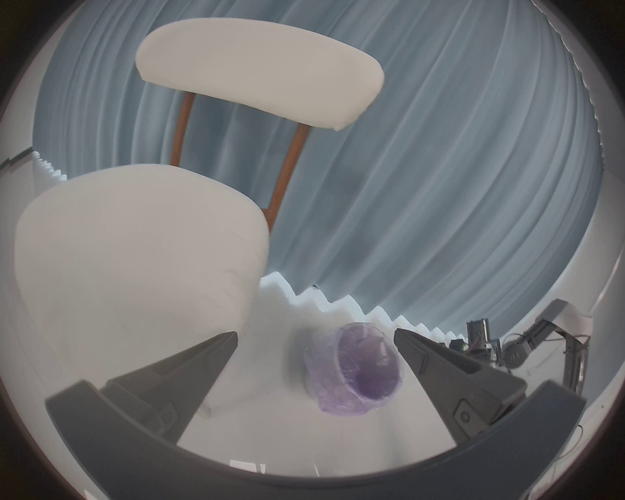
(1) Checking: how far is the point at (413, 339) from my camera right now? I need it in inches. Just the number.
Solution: 2.9
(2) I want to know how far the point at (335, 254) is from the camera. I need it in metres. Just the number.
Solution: 0.674
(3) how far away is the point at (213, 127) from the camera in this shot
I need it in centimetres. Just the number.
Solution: 38.4
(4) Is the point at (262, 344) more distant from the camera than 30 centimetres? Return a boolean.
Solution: true
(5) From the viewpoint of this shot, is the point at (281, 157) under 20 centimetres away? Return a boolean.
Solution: false
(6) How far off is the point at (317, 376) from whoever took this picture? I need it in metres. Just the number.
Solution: 0.356
